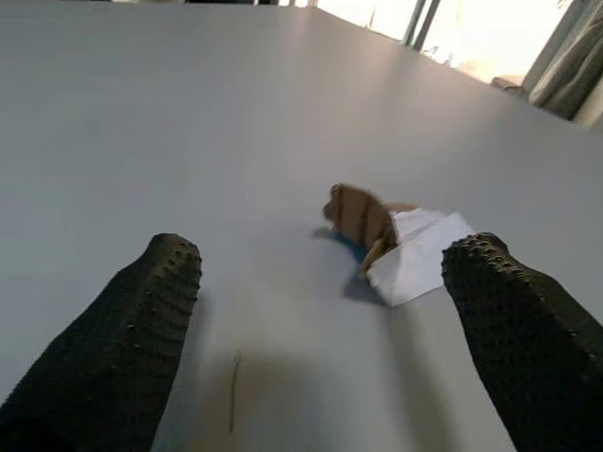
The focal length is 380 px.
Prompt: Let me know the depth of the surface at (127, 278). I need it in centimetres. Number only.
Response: 7.4

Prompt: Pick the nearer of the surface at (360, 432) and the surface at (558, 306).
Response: surface at (558, 306)

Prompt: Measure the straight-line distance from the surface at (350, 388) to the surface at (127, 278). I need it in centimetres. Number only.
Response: 8.8

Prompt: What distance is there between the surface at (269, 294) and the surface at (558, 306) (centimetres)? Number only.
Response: 10.6

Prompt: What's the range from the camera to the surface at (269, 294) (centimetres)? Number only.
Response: 15.4

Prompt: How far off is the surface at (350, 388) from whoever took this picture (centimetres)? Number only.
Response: 12.9

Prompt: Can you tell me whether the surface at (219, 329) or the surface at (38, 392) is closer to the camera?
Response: surface at (38, 392)

